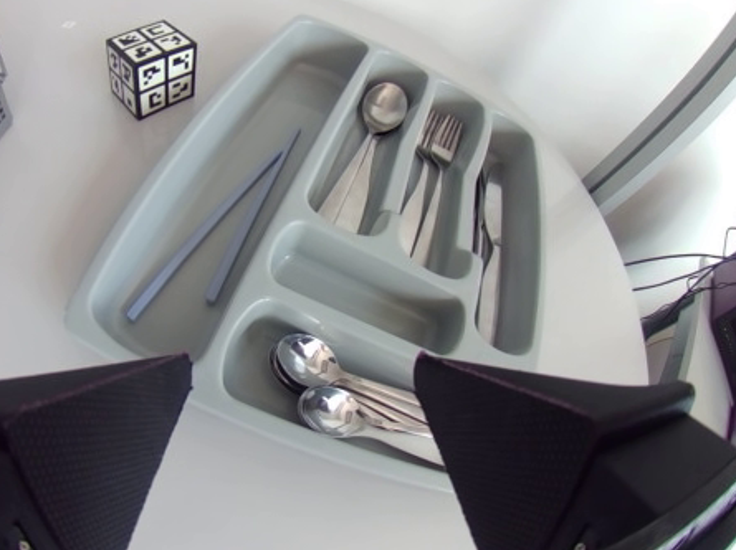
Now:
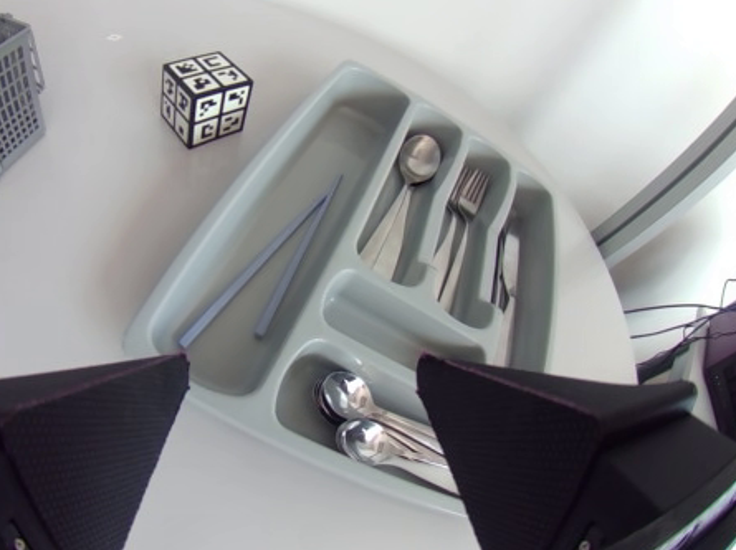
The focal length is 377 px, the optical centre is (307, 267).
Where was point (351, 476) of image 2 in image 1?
[318, 453]
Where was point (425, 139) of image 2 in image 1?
[389, 87]
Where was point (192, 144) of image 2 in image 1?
[142, 115]
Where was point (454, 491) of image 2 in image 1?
[440, 463]
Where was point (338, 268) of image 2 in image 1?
[285, 222]
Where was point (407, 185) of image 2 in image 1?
[371, 135]
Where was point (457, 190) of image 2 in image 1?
[429, 137]
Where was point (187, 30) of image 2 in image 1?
[141, 8]
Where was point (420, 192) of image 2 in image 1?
[387, 141]
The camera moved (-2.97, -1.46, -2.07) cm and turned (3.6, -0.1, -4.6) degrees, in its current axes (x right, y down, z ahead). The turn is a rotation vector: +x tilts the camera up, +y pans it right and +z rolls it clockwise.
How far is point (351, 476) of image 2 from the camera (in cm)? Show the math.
Match in image 1: (318, 453)
Lens distortion: too large to triangulate
Estimated depth ≈ 19.3 cm
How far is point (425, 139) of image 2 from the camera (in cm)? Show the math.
Match in image 1: (389, 87)
Lens distortion: too large to triangulate
Estimated depth ≈ 37.0 cm
